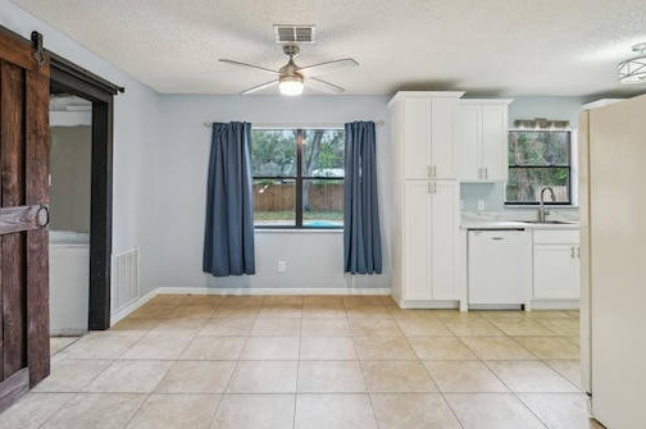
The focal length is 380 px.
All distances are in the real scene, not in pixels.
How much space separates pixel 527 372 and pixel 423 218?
1.71 metres

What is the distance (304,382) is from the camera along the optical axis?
2.57 m

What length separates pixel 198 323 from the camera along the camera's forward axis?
3669mm

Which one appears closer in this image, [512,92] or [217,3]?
[217,3]

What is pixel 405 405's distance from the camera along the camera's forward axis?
7.58 ft

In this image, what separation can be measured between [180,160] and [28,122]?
2201 millimetres

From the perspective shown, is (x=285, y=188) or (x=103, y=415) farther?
(x=285, y=188)

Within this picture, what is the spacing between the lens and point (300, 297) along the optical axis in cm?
454

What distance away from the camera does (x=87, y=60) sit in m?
3.06

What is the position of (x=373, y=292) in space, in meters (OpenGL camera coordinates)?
(0.62, -0.94, -4.63)

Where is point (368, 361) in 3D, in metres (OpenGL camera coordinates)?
(0.34, -1.09, -2.88)

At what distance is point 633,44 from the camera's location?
9.55 feet

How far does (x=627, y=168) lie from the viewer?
1.86 m

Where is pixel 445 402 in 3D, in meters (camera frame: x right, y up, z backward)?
(0.74, -1.13, -2.34)

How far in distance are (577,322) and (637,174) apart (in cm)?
249

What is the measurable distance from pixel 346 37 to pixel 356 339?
246cm

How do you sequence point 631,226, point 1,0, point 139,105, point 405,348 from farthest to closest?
point 139,105 > point 405,348 > point 1,0 > point 631,226

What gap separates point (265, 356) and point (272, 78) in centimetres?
264

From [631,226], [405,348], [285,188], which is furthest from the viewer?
[285,188]

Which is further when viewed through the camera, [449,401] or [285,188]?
[285,188]

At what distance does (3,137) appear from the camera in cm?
215

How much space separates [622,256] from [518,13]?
1.62 meters

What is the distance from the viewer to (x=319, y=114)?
450 centimetres
